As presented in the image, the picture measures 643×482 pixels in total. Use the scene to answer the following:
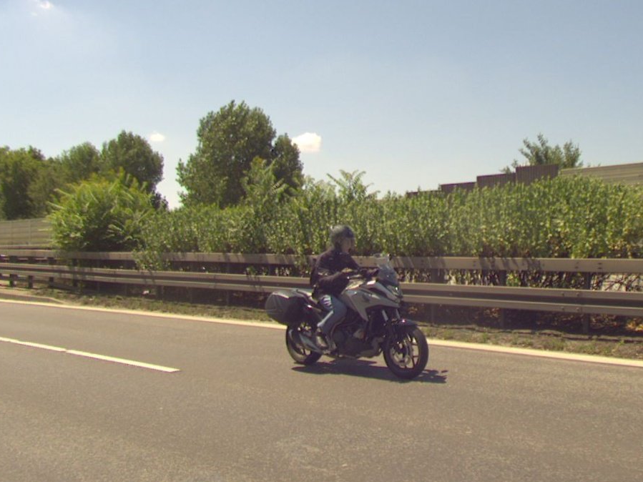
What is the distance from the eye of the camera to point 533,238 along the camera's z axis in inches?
405

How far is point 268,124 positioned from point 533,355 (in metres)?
56.4

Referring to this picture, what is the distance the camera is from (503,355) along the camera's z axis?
31.1 ft

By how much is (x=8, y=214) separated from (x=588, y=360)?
270ft

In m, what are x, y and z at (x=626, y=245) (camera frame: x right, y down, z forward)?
(4.37, 0.06, 9.94)

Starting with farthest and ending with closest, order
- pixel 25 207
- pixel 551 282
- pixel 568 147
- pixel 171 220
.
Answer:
1. pixel 25 207
2. pixel 568 147
3. pixel 171 220
4. pixel 551 282

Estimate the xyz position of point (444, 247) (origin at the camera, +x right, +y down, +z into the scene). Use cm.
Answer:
(200, 9, 1138)

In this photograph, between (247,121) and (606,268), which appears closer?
(606,268)

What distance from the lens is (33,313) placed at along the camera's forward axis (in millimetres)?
18153

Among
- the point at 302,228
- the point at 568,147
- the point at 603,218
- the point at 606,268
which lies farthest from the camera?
the point at 568,147

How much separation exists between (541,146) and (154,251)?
22.5 metres

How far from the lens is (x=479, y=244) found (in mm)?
10755

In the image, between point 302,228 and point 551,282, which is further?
point 302,228

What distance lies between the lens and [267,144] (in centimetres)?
6317

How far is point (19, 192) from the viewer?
8086 cm

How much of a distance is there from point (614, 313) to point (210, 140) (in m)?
55.4

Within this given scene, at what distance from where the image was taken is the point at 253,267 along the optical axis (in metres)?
14.4

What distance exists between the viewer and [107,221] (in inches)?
780

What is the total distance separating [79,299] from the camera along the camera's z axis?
19.4 meters

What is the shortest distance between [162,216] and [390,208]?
32.1 ft

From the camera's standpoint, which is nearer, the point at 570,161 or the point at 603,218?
the point at 603,218

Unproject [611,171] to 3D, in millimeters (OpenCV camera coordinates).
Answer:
(12386, -2887, 29613)

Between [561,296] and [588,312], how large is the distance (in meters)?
0.67
